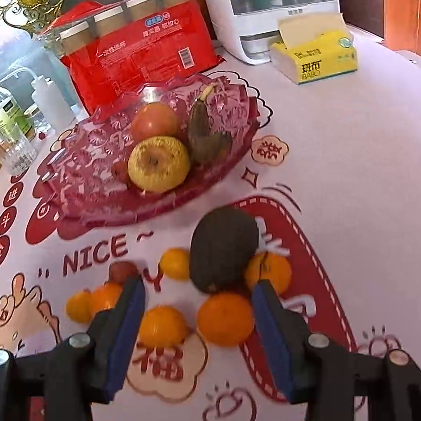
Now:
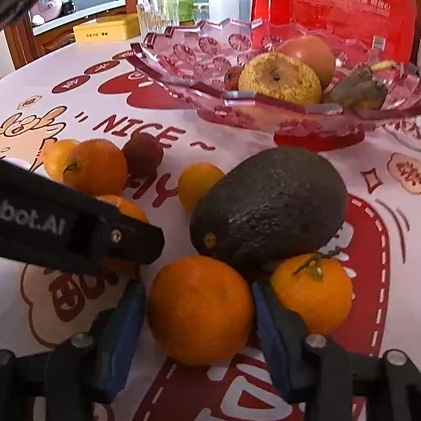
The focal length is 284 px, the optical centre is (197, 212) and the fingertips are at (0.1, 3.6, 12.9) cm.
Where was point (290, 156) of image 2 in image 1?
[213, 220]
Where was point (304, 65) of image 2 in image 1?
[165, 138]
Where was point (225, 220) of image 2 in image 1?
[213, 275]
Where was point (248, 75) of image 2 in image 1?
[138, 173]
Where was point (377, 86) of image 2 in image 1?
[223, 135]
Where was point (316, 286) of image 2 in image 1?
[270, 274]
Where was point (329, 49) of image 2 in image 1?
[167, 107]
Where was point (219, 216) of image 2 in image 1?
[209, 276]
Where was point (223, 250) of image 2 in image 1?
[222, 287]
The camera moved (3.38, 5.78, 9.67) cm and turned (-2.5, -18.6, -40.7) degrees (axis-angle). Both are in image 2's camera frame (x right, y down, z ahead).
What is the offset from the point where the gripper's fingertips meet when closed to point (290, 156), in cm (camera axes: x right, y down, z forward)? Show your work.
Same point in image 1: (213, 220)
Lens distortion: small
With the camera's turn undone = (213, 220) rotated by (2.5, 18.6, 40.7) degrees = (297, 251)
Parallax in y = 251 - 156 = 95 px
Pixels from centre = 251 - 212 = 39 px
Depth = (focal length * move down - pixels from centre * move ahead) / parallax = (284 * 5.78 - 39 * 9.67) / 95 = (1641.52 - 377.13) / 95 = 1264.39 / 95 = 13.3 cm
Right of the camera ~ 4.6 cm
Down from the camera ~ -2.8 cm
Offset = (right, down, depth) - fingertips = (4.6, -2.8, 13.3) - (0.1, 3.6, 12.9) = (4.5, -6.4, 0.4) cm
Between the fingers? no
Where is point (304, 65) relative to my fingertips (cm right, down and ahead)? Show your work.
Same point in image 1: (165, 138)
Lens distortion: too large to triangulate
Depth ~ 20.1 cm
Right of the camera ~ 8.9 cm
Down from the camera ~ -12.2 cm
Offset = (right, down, depth) - fingertips = (8.9, -12.2, 20.1) - (0.1, 3.6, 12.9) = (8.8, -15.8, 7.2) cm
Between the fingers? no
